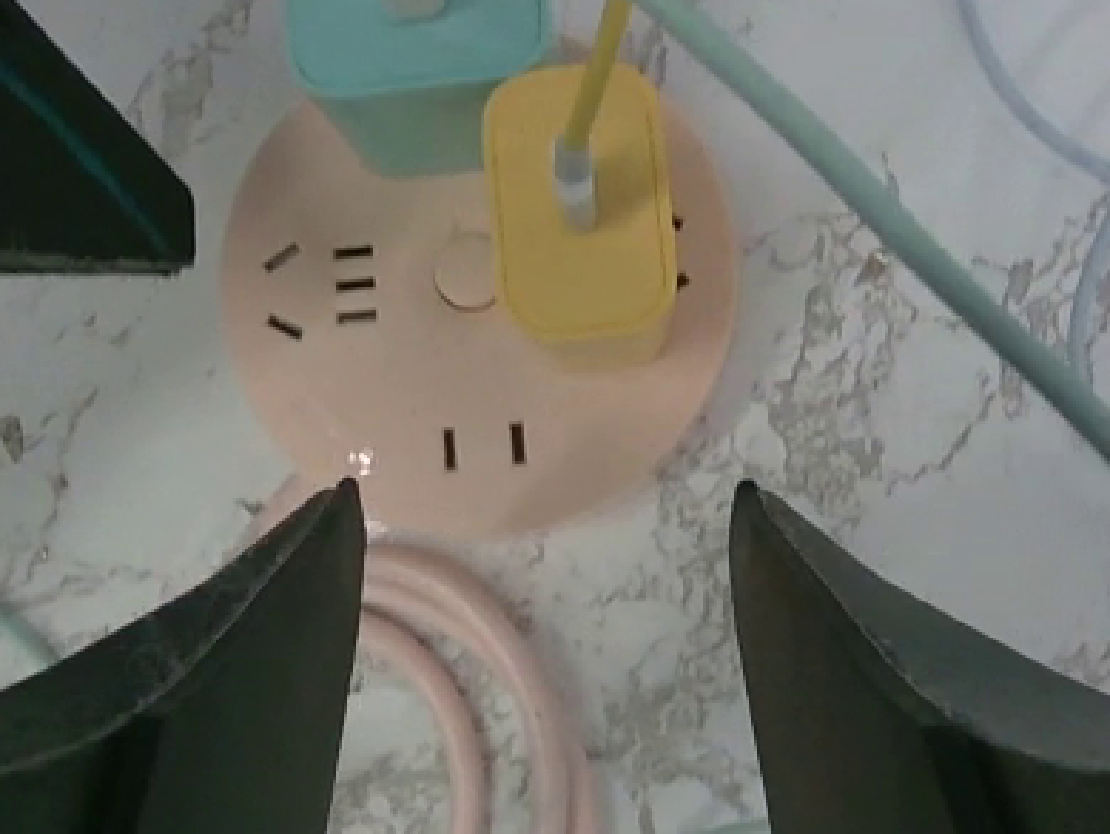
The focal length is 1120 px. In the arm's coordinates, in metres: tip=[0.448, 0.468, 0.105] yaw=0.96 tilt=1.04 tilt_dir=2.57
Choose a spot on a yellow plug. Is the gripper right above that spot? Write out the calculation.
Yellow plug: at (593, 297)
Where the gripper would land: (567, 530)
Offset right in the image ≈ 0.006 m
Offset up in the image ≈ 0.033 m
Image right, in the arm's axes = (cos(yaw), sin(yaw)) = (cos(0.96), sin(0.96)) = (0.574, 0.819)
Image up, in the arm's axes = (-sin(yaw), cos(yaw)) = (-0.819, 0.574)
Move = offset right × image right + offset up × image up = 0.006 × (0.574, 0.819) + 0.033 × (-0.819, 0.574) = (-0.024, 0.024) m
New position = tip + move = (0.448, 0.468) + (-0.024, 0.024) = (0.424, 0.492) m
Distance to move = √((-0.024)² + 0.024²) = 0.034 m
Lined up (within 0.02 m)? 0.034 ≥ 0.02, so no
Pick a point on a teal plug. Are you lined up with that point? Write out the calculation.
Teal plug: at (402, 83)
Where the gripper would land: (567, 530)
Offset right in the image ≈ -0.022 m
Offset up in the image ≈ 0.069 m
Image right, in the arm's axes = (cos(yaw), sin(yaw)) = (cos(0.96), sin(0.96)) = (0.574, 0.819)
Image up, in the arm's axes = (-sin(yaw), cos(yaw)) = (-0.819, 0.574)
Move = offset right × image right + offset up × image up = -0.022 × (0.574, 0.819) + 0.069 × (-0.819, 0.574) = (-0.069, 0.022) m
New position = tip + move = (0.448, 0.468) + (-0.069, 0.022) = (0.379, 0.490) m
Distance to move = √((-0.069)² + 0.022²) = 0.072 m
Lined up (within 0.02 m)? 0.072 ≥ 0.02, so no
